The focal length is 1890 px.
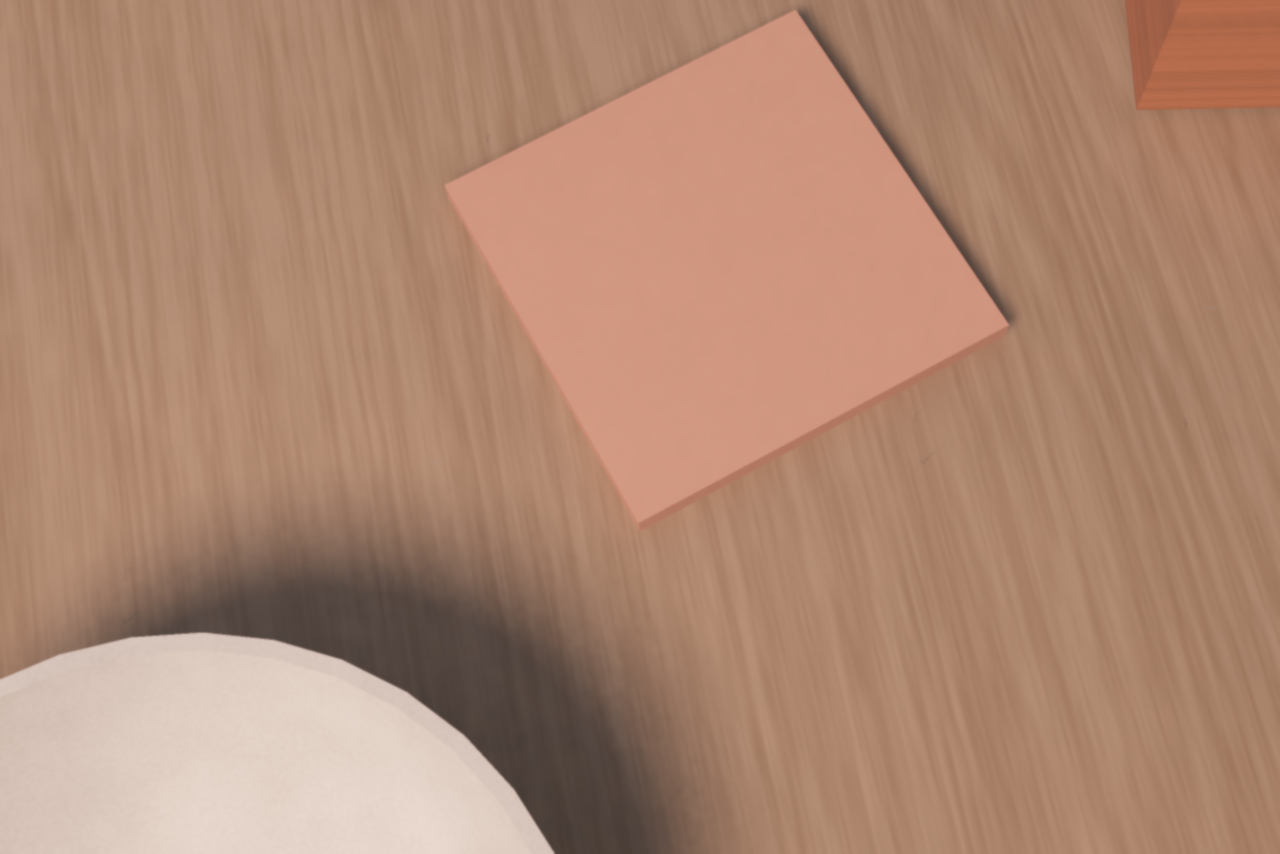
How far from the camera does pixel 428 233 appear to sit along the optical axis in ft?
1.291

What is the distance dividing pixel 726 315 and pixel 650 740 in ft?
0.282

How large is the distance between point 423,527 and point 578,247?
0.065m

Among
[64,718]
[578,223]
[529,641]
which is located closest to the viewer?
[64,718]

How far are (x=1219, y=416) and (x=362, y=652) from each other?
17.4cm

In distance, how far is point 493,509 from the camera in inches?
14.65

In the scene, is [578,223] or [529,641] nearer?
[529,641]

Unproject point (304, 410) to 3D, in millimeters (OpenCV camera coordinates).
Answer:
(-68, -3, 381)

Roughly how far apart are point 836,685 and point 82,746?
138 millimetres

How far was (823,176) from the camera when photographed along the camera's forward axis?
1.273 feet

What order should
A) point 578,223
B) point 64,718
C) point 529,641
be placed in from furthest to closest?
1. point 578,223
2. point 529,641
3. point 64,718

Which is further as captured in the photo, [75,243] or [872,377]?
[75,243]

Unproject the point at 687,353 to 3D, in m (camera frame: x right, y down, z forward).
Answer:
(0.009, -0.015, 0.376)

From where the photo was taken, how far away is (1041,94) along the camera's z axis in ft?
1.308

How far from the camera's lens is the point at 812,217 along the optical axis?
385 millimetres

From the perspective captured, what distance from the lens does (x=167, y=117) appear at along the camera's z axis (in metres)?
0.406

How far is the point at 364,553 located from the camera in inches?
14.57

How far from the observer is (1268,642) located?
0.357 meters

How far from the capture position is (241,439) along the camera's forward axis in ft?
1.245

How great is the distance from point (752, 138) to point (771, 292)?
35mm

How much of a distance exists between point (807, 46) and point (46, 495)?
181 mm

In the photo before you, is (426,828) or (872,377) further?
(872,377)

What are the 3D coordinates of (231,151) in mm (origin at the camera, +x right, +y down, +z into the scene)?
(-87, -59, 402)
